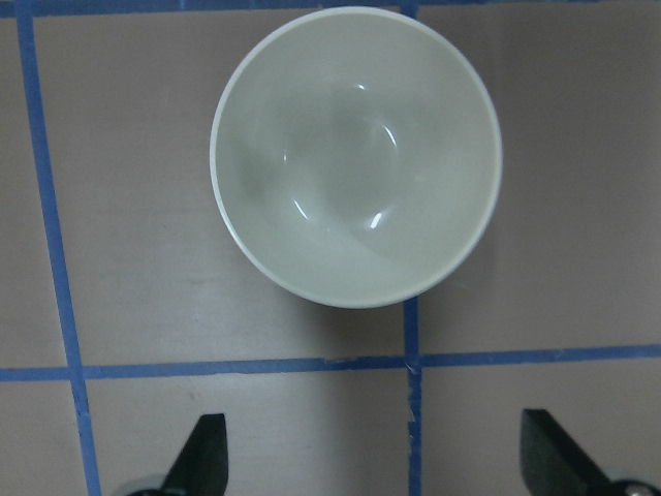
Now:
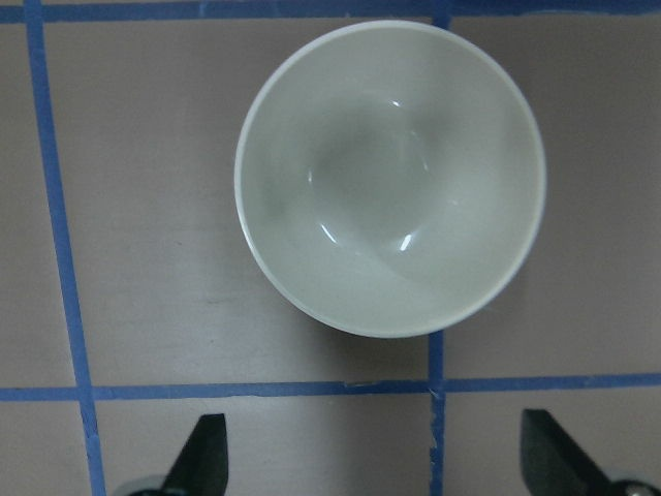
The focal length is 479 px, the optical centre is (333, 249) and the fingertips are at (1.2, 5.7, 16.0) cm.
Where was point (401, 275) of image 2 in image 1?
[372, 250]
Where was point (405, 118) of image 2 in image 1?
[375, 102]
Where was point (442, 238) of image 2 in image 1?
[409, 214]
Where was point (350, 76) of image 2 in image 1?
[320, 61]
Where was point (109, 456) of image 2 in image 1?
[100, 433]
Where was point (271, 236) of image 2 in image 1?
[249, 216]
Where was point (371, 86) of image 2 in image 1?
[341, 71]
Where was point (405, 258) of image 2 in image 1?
[376, 235]
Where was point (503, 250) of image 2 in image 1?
[463, 221]
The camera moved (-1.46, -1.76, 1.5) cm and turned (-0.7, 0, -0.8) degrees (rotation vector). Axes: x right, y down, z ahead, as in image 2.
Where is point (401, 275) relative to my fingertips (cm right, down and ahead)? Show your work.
Same point in image 1: (372, 250)
Lens distortion: small
Corrected for the turn = (372, 250) rotated by (0.7, 0, 0.8) degrees = (372, 245)
Parallax in y = 245 - 275 = -30 px
Pixels from centre = 245 - 249 = -4 px
Depth = (focal length × move down - pixels from centre × move ahead) / parallax = (479 × (-1.76) - (-4) × 1.5) / (-30) = (-843.04 - (-6)) / (-30) = -837.04 / (-30) = 27.9 cm
Right of the camera = (x - centre x) × depth / focal length = (401 - 333) × 27.9 / 479 = 4.0 cm
Down from the camera = (y - centre y) × depth / focal length = (275 - 249) × 27.9 / 479 = 1.5 cm
From the fingertips = (right, down, depth) - fingertips = (4.0, 1.5, 27.9) - (1.2, 5.7, 16.0) = (2.8, -4.2, 11.9) cm
Between the fingers? no
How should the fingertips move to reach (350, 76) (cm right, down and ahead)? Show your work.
Same point in image 1: (320, 61)
Lens distortion: small
Corrected for the turn = (320, 61) rotated by (0.7, 0, 0.8) degrees = (323, 54)
Parallax in x = 323 - 350 = -27 px
Pixels from centre = 323 - 333 = -10 px
Depth = (focal length × move right - pixels from centre × move ahead) / parallax = (479 × (-1.46) - (-10) × 1.5) / (-27) = (-699.34 - (-15)) / (-27) = -684.34 / (-27) = 25.3 cm
Right of the camera = (x - centre x) × depth / focal length = (350 - 333) × 25.3 / 479 = 0.9 cm
Down from the camera = (y - centre y) × depth / focal length = (76 - 249) × 25.3 / 479 = -9.1 cm
From the fingertips = (right, down, depth) - fingertips = (0.9, -9.1, 25.3) - (1.2, 5.7, 16.0) = (-0.3, -14.8, 9.3) cm
Between the fingers? no
